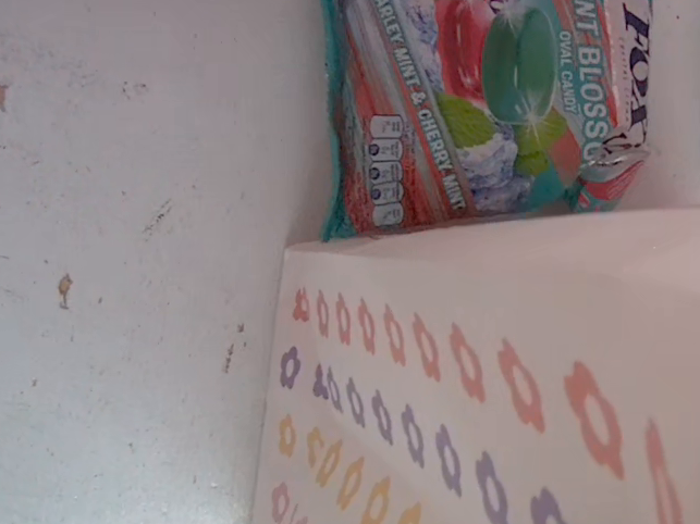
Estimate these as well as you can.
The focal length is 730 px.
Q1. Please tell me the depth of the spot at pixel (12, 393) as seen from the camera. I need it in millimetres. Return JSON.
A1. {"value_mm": 306}

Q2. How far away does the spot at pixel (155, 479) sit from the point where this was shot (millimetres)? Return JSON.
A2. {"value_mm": 314}

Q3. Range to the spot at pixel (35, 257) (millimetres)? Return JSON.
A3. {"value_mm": 304}

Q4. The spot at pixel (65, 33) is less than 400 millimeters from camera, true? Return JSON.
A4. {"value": true}

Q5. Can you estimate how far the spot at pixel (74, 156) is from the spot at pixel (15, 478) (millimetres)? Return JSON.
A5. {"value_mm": 103}

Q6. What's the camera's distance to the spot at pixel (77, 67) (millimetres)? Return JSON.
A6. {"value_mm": 303}

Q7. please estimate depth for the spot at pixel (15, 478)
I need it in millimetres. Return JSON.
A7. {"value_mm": 307}

